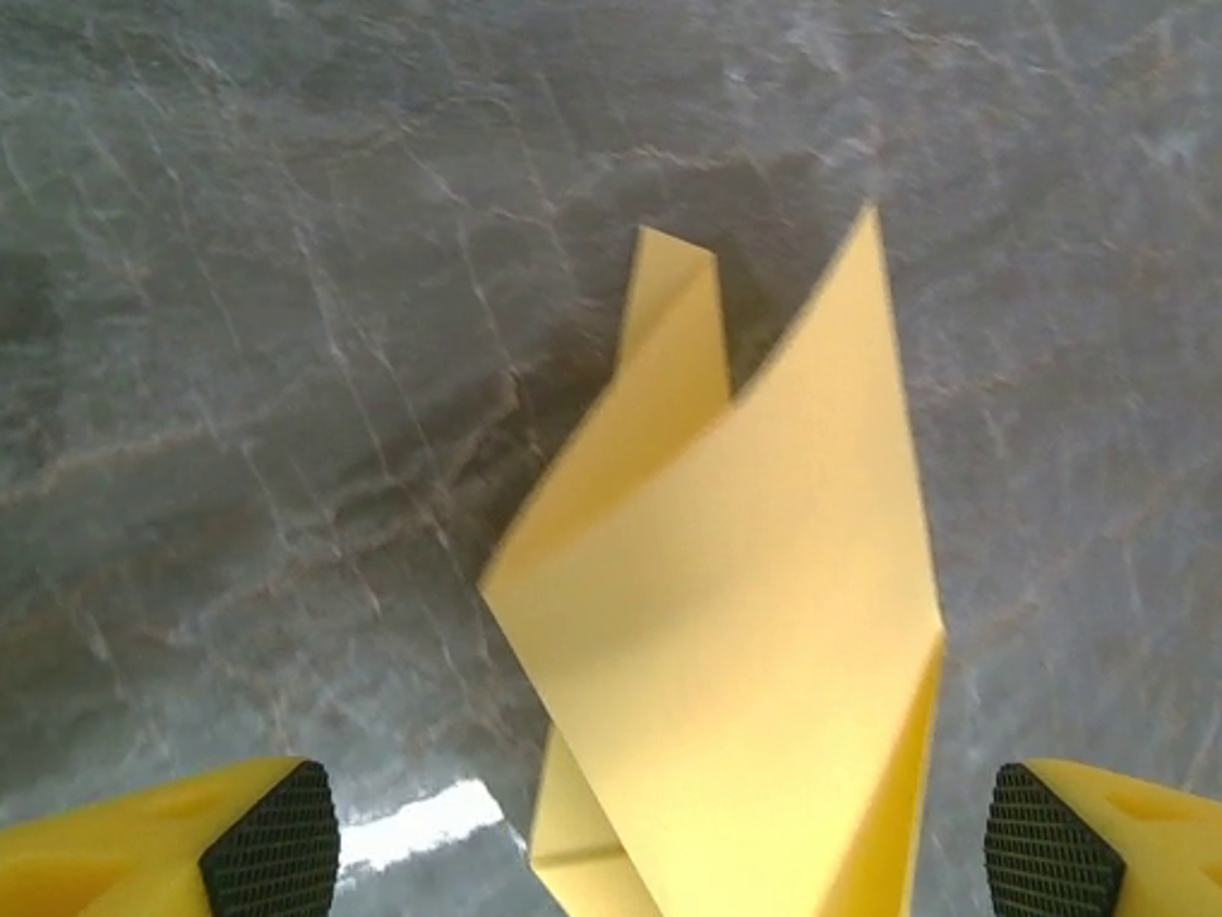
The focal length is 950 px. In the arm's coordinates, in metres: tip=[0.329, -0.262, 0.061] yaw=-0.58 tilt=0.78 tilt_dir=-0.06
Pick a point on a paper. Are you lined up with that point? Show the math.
Paper: pixel (704, 498)
Going straight down, the gripper lands at: (560, 747)
Error right in the picture ≈ 0.019 m
Error up in the picture ≈ 0.027 m
Picture right, in the arm's axes = (cos(yaw), sin(yaw)) = (cos(-0.58), sin(-0.58)) = (0.836, -0.548)
Picture up, in the arm's axes = (-sin(yaw), cos(yaw)) = (0.548, 0.836)
Move = error right × picture right + error up × picture up = 0.019 × (0.836, -0.548) + 0.027 × (0.548, 0.836) = (0.031, 0.012) m
Target = tip + move = (0.329, -0.262) + (0.031, 0.012) = (0.360, -0.250) m
Length of the move = √(0.031² + 0.012²) = 0.033 m
Lined up (within 0.02 m)? 0.033 ≥ 0.02, so no
